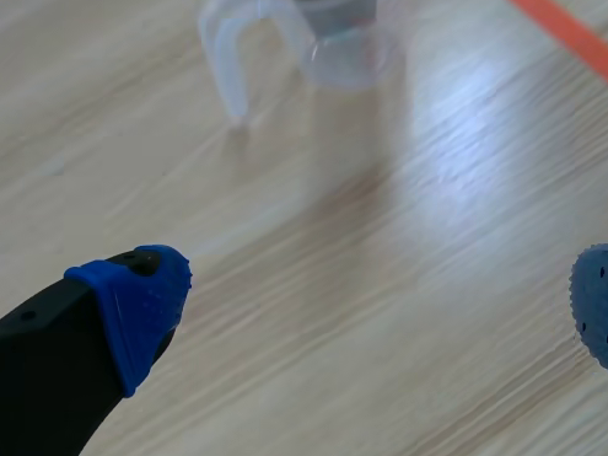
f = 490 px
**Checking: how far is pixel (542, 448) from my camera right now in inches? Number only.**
8.6

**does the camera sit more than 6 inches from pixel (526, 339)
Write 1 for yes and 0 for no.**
1

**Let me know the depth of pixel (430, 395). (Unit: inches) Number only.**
9.5

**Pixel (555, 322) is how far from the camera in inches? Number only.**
9.4

